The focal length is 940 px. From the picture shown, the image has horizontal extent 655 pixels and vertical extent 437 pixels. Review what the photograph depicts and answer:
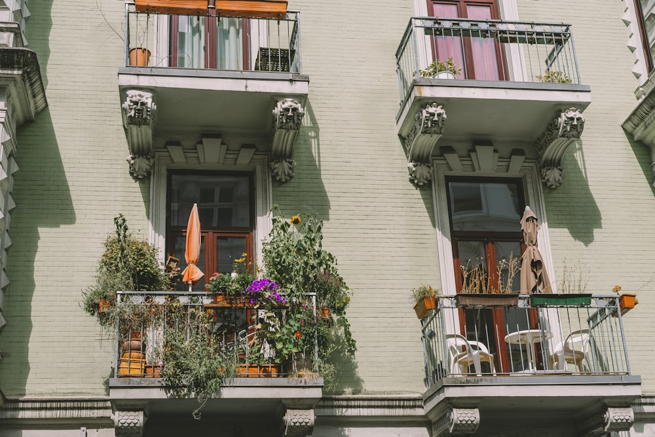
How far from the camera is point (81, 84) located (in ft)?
46.5

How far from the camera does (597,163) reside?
14.8 metres

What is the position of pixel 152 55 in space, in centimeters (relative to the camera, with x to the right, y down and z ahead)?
(-262, -245, 1409)

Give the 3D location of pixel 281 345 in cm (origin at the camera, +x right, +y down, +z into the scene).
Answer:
(-57, 159, 1170)

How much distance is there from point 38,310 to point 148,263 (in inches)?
64.9

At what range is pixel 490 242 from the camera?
14141 mm

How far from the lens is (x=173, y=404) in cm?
1155

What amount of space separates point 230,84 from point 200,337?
3.69 m

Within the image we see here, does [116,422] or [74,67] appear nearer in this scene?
[116,422]

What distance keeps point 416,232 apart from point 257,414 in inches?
143

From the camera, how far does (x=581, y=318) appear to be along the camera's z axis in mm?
13695

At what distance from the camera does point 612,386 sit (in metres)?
11.8

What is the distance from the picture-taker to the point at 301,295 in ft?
40.0

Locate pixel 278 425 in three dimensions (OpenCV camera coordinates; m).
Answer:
(-0.63, 2.69, 12.18)

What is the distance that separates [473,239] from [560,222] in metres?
1.37

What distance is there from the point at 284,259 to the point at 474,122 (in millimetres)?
3829

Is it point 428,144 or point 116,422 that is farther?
point 428,144

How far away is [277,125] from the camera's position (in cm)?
1327

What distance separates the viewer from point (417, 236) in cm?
1387

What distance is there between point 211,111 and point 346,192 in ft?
7.60
